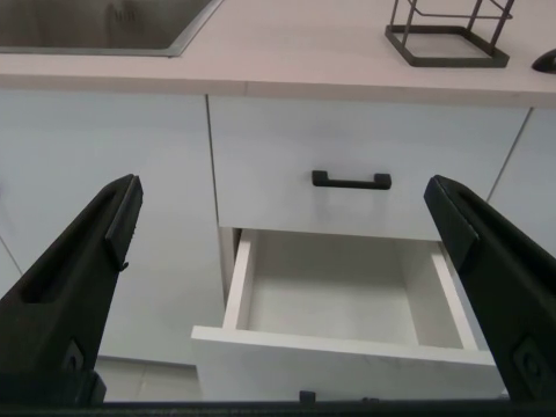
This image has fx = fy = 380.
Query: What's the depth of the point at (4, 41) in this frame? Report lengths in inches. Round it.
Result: 33 inches
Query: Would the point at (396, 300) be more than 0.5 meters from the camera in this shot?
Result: yes
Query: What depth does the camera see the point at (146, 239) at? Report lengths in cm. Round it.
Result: 61 centimeters
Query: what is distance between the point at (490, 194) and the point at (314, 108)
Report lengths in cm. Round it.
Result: 27 centimeters
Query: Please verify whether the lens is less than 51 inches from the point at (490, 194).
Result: yes
